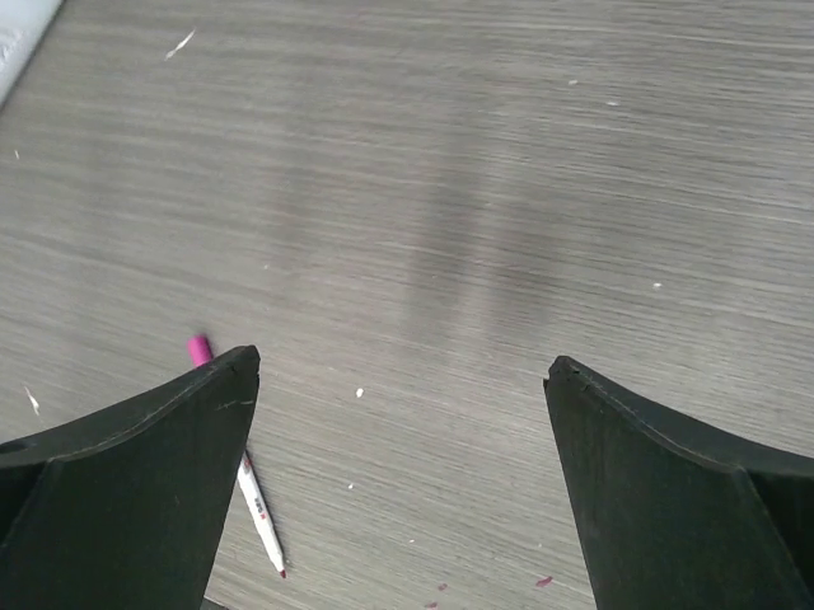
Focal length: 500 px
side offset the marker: 134 mm left.
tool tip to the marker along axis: 102 mm.
